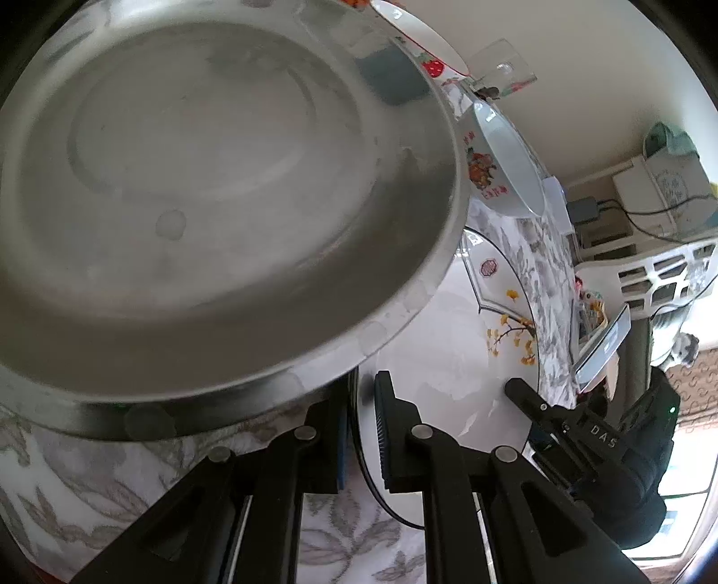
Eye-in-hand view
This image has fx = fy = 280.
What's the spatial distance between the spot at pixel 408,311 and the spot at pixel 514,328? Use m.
0.176 m
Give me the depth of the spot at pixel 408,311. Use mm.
70 mm
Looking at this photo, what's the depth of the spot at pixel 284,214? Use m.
0.108 m
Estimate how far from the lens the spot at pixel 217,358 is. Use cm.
5.3 cm
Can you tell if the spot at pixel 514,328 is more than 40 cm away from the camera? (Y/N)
N
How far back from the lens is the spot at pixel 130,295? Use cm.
6.5 cm
